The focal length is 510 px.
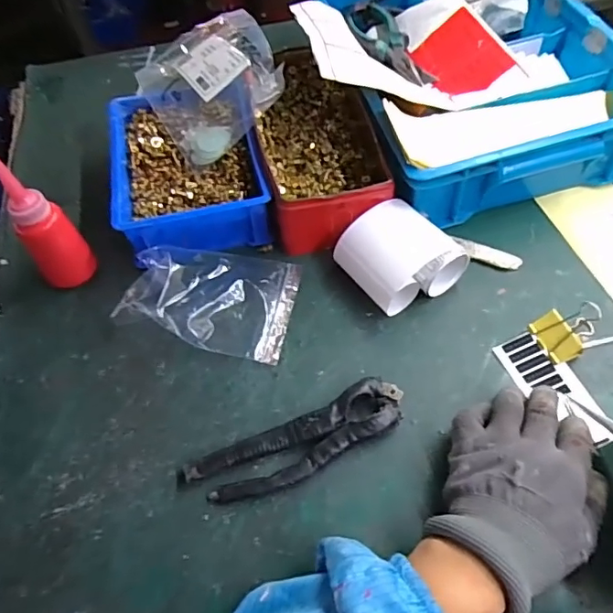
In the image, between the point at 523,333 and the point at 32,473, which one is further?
the point at 523,333

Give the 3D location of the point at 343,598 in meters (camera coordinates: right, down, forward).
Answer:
(0.021, 0.163, 0.287)

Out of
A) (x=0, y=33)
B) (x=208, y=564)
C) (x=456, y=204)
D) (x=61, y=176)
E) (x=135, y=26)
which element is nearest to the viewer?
(x=208, y=564)

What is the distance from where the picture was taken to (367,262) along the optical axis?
45.5 cm

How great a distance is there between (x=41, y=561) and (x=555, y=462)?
1.183ft

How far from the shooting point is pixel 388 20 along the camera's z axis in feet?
2.005

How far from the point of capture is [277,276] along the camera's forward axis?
0.490 meters

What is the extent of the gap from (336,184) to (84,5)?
127.3 cm

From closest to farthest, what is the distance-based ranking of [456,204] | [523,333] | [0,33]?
1. [523,333]
2. [456,204]
3. [0,33]

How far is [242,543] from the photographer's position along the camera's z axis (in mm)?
368

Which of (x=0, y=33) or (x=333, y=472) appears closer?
(x=333, y=472)

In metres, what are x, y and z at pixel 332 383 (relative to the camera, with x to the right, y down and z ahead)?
(0.022, 0.065, 0.433)

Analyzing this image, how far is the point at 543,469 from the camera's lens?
32.6 cm

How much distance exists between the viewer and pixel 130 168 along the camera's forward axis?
1.715 ft

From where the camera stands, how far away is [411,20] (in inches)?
23.97

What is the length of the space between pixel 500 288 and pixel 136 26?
4.698 feet

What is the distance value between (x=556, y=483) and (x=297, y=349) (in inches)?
8.73

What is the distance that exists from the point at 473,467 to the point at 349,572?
0.357 feet

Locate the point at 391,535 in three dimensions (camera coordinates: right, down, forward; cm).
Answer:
(6.0, 16.3, 36.5)

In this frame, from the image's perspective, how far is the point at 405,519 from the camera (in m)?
0.369

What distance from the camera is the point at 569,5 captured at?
0.574 meters

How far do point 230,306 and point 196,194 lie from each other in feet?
0.402

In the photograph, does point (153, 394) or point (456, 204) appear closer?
point (153, 394)
